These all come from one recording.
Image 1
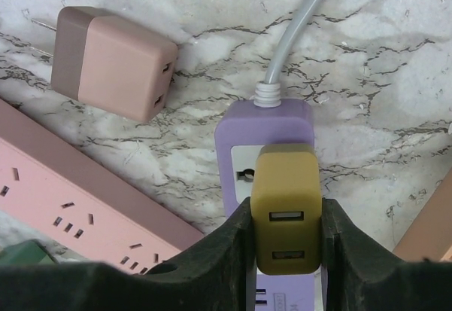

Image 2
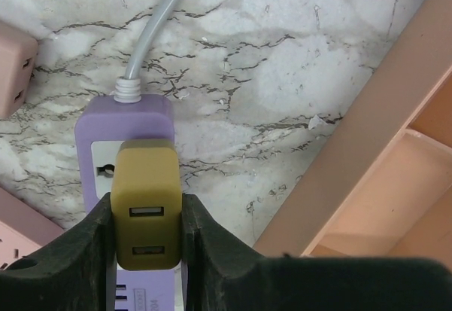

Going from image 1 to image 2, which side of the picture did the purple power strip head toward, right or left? left
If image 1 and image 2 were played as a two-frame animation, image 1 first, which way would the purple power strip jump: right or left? left
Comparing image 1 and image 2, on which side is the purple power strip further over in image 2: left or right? left
